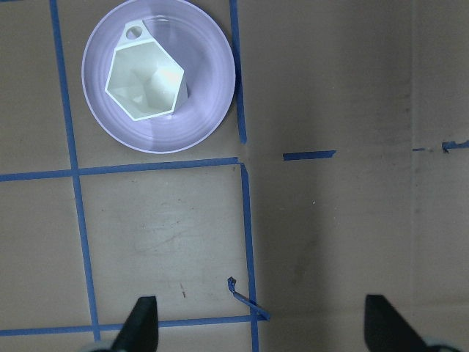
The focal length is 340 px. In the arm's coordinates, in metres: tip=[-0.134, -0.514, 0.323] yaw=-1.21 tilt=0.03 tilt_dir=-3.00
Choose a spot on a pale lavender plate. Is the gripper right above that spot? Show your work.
Pale lavender plate: at (183, 28)
Spot straight below the gripper: (246, 187)
Gap right in the picture ≈ -0.083 m
Gap up in the picture ≈ 0.214 m
Picture right, in the arm's axes = (cos(yaw), sin(yaw)) = (cos(-1.21), sin(-1.21)) = (0.353, -0.936)
Picture up, in the arm's axes = (-sin(yaw), cos(yaw)) = (0.936, 0.353)
Move = gap right × picture right + gap up × picture up = -0.083 × (0.353, -0.936) + 0.214 × (0.936, 0.353) = (0.171, 0.153) m
Target = tip + move = (-0.134, -0.514) + (0.171, 0.153) = (0.037, -0.361) m
Length of the move = √(0.171² + 0.153²) = 0.229 m
Lined up (within 0.02 m)? 0.229 ≥ 0.02, so no
